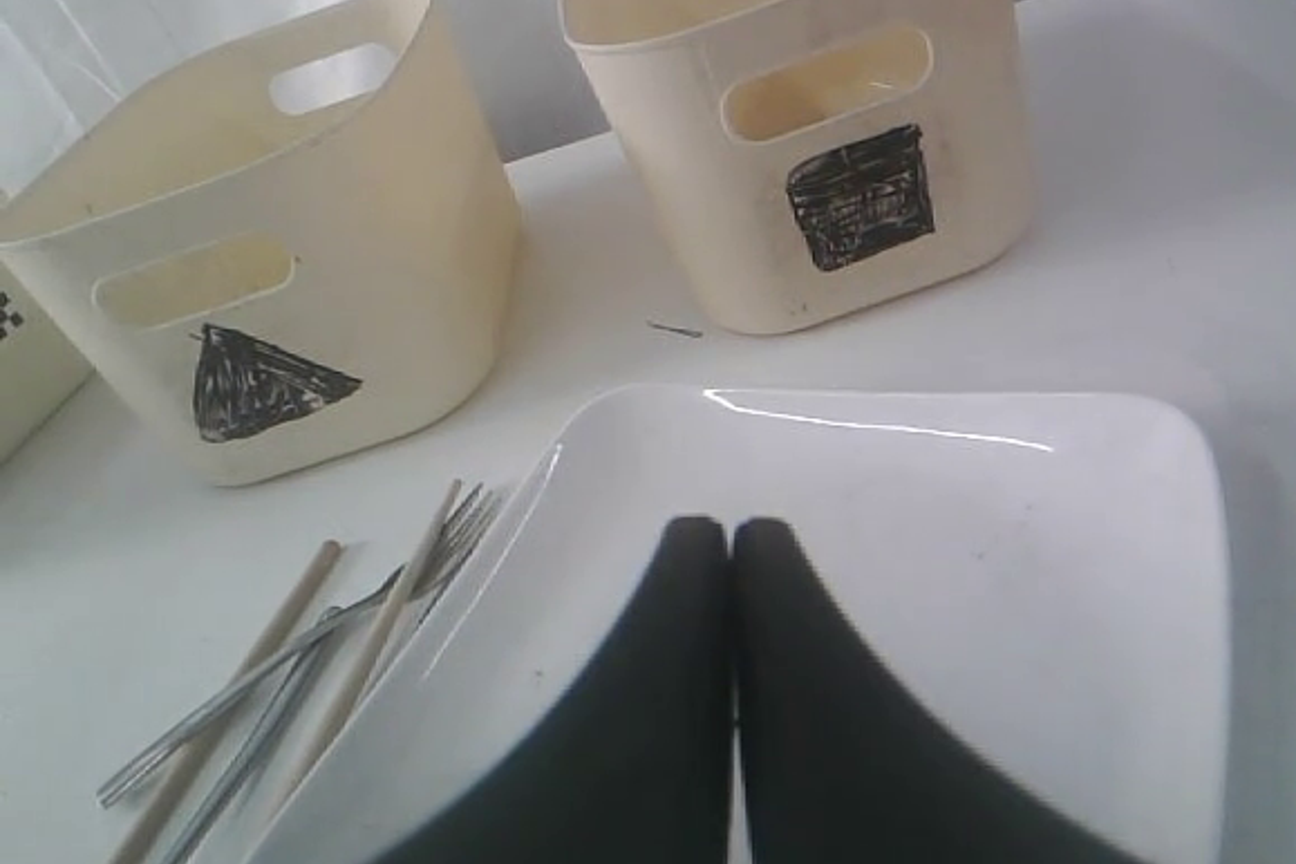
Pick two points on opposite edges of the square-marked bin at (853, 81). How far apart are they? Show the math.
Actual span ≈ 13.6 cm
Opposite edges: (628, 152), (1012, 11)
Span in the image = √((1012 − 628)² + (152 − 11)²) = 409 px
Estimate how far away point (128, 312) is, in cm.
43.0
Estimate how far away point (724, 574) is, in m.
0.101
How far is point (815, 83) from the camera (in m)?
0.561
